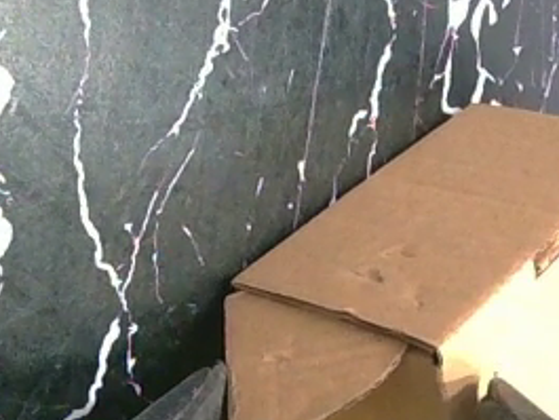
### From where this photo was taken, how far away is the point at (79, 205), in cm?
14.0

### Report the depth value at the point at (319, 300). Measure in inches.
5.9

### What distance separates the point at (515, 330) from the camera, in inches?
5.9

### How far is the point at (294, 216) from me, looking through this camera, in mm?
179

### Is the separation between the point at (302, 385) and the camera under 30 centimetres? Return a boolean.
True

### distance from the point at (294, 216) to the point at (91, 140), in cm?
5.3

